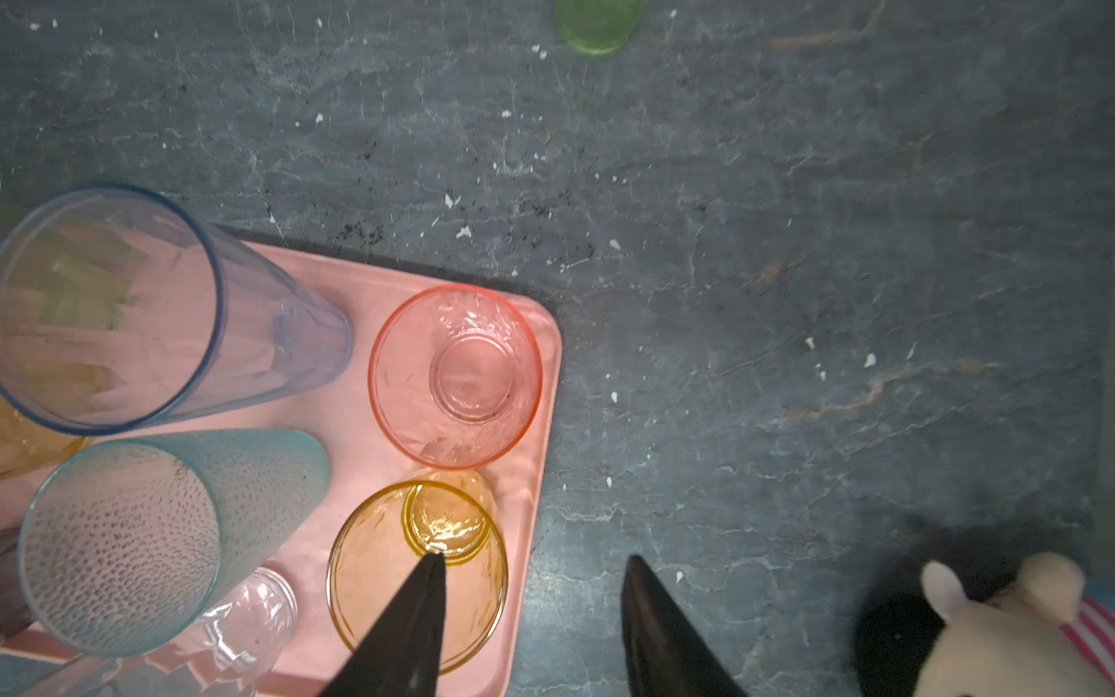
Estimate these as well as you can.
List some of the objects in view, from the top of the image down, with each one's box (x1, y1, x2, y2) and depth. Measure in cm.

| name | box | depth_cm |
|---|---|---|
| pink tray | [0, 245, 562, 697] | 27.4 |
| teal textured cup | [19, 429, 330, 657] | 15.4 |
| clear plastic cup | [20, 567, 297, 697] | 25.8 |

